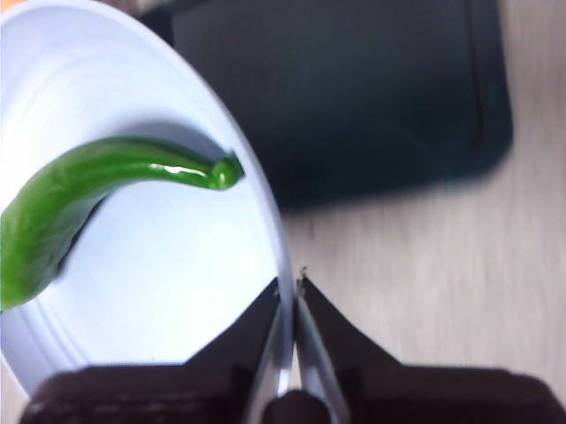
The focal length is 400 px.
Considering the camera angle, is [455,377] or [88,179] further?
[88,179]

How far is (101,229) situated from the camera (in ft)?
0.626

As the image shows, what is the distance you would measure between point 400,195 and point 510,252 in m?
0.060

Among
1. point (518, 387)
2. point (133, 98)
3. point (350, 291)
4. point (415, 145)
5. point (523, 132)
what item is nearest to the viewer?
point (518, 387)

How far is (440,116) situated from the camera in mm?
205

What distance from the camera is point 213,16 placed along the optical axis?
275 millimetres

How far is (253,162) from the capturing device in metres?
0.123

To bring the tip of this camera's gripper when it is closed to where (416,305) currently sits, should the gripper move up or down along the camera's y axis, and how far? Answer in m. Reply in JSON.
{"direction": "down", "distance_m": 0.022}

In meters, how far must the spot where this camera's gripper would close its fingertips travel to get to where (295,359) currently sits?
0.111

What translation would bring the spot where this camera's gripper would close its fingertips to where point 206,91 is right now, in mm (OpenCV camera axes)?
(-28, -68, 5)

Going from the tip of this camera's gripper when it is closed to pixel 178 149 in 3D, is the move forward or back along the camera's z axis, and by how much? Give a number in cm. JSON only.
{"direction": "forward", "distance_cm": 2.8}

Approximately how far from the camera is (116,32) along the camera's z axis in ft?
0.464

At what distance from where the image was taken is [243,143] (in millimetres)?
124

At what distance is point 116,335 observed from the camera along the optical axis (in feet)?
0.631

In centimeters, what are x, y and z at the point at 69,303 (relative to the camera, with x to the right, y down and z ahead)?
(-11.3, 4.8, 20.6)

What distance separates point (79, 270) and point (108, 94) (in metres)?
0.094

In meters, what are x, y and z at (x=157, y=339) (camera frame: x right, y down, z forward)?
(-0.059, 0.058, 0.179)

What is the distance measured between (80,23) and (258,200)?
3.66 inches

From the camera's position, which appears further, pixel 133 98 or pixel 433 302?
pixel 433 302

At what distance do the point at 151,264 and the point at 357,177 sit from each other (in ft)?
0.395

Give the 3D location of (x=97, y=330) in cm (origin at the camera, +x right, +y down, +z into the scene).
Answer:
(-9.5, 6.0, 19.8)

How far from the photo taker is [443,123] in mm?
204

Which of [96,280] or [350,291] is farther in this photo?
[350,291]

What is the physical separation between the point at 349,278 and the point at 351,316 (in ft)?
0.075

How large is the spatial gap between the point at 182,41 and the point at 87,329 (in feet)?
0.673

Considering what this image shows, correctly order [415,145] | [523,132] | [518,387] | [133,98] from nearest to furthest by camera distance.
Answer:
[518,387] < [133,98] < [523,132] < [415,145]

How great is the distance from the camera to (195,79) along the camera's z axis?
129 millimetres
